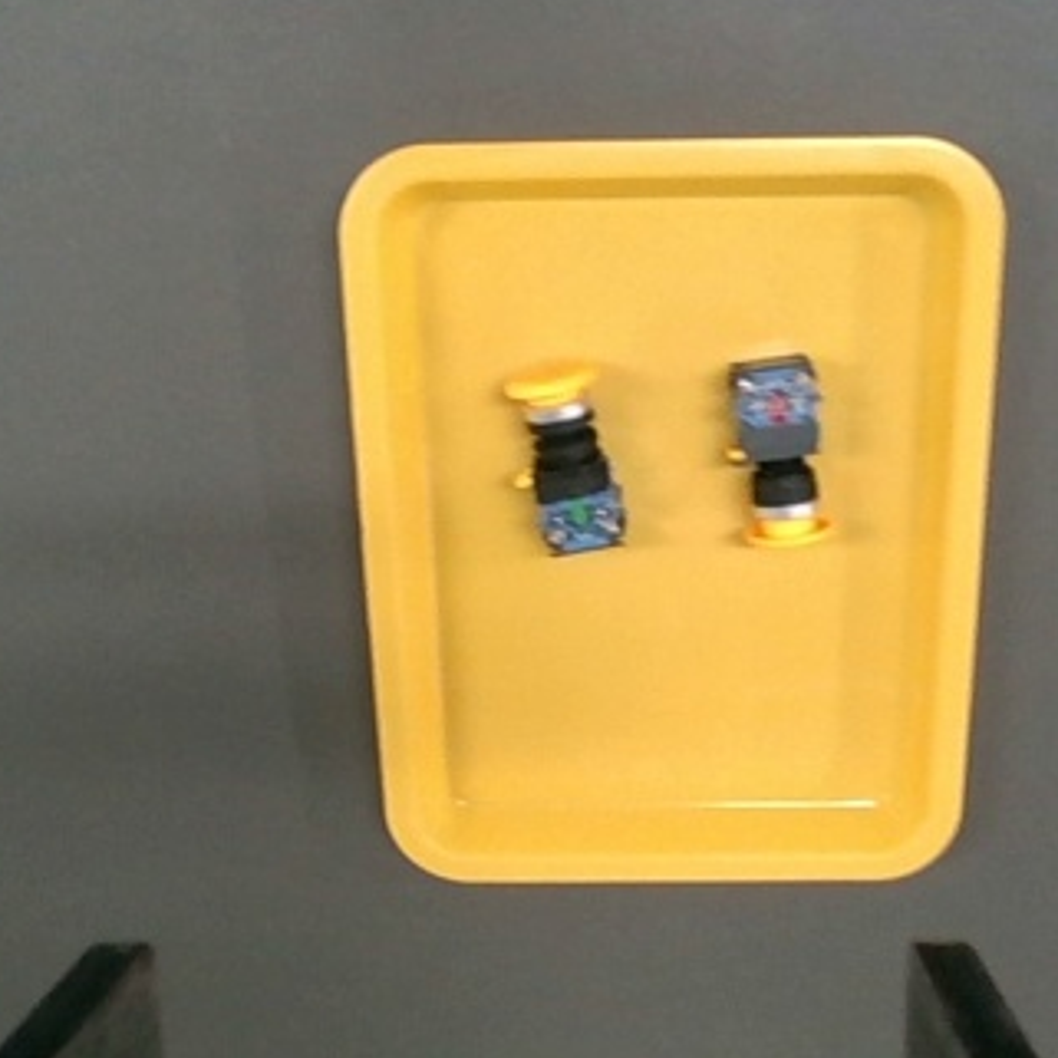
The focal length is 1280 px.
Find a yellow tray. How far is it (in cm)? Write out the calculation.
Location: (667, 706)
Edge pixels: (672, 143), (672, 878)
Size in the image = 878 - 143 = 735 px
Actual size ≈ 33.1 cm
Depth = focal length · actual size / size in the image = 1280 · 33.1 / 735 = 57.6 cm
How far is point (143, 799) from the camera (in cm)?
62.6
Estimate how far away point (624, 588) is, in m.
0.582
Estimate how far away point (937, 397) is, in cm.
53.9
